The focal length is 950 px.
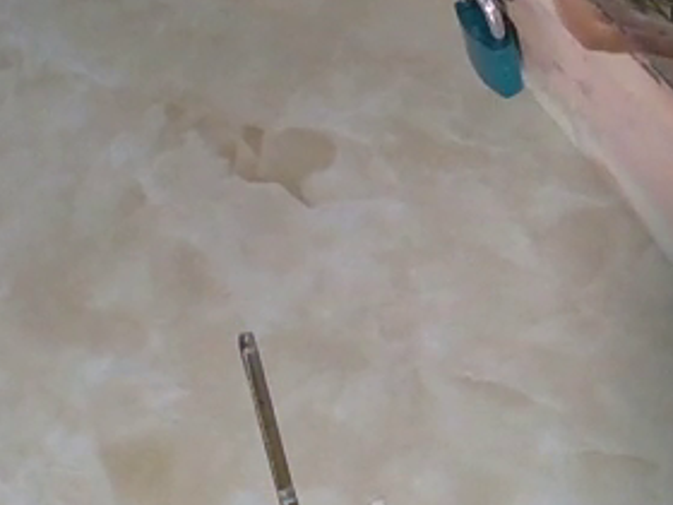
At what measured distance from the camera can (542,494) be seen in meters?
0.25

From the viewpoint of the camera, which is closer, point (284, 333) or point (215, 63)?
point (284, 333)

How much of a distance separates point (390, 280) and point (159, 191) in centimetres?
9.7

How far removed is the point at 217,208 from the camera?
32.9 cm

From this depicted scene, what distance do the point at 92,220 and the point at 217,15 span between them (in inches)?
3.80

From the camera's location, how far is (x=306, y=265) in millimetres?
307

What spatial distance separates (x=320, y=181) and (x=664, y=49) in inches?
5.52

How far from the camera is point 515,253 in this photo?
28.8 centimetres

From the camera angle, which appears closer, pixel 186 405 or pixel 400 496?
pixel 400 496

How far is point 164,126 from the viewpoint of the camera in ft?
1.16

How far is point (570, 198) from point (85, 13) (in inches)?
8.82

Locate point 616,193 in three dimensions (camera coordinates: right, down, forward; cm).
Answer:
(8.4, -1.8, 28.7)

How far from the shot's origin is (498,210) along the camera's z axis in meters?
0.30

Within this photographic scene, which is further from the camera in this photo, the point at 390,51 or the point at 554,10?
the point at 390,51

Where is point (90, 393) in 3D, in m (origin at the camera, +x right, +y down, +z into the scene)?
(-0.081, 0.046, 0.309)

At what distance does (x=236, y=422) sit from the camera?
0.29 meters

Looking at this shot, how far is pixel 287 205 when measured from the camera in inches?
12.63

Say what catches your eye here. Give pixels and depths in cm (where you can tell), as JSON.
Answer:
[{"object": "tiny blue padlock", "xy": [489, 51], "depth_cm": 27.9}, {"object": "key", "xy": [275, 448]}]
